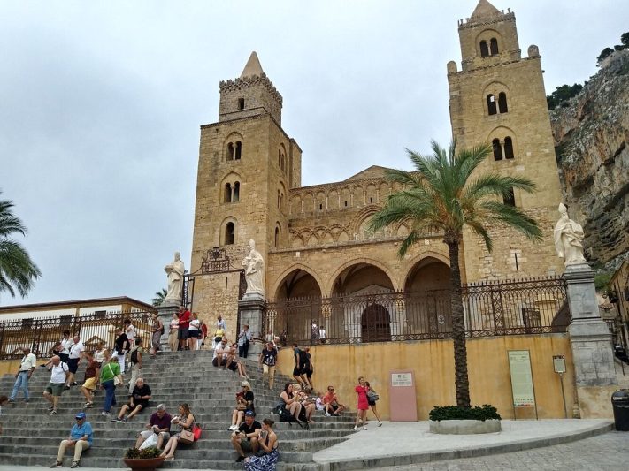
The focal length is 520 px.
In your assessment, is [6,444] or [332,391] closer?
[6,444]

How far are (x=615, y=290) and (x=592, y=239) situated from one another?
9959 mm

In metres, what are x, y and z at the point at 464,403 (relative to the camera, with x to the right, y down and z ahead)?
(3.03, 3.41, 10.66)

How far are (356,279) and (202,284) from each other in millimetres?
7912

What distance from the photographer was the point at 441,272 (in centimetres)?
2531

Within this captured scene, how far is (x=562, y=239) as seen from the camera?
13125 millimetres

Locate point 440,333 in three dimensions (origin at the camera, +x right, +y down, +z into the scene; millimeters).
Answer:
(3294, 2575, 13766)

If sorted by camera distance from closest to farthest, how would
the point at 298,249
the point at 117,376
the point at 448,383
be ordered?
the point at 117,376 < the point at 448,383 < the point at 298,249

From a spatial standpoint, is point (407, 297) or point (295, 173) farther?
point (295, 173)

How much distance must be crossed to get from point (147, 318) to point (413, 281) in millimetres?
13337

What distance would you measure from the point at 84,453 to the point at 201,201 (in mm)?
21640

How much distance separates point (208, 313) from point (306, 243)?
7.37m

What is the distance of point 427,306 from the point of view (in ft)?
47.0

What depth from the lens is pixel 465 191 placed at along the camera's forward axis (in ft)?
41.8

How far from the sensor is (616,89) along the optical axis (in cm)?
3797

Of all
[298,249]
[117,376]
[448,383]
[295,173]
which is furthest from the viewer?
[295,173]

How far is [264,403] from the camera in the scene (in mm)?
10852

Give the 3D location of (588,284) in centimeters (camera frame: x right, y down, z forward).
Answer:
(644, 114, 1234)

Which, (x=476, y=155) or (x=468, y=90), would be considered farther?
(x=468, y=90)

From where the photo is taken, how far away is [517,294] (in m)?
13.7

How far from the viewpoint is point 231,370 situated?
39.2 ft

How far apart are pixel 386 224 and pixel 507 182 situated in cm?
305

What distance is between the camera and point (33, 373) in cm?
1418
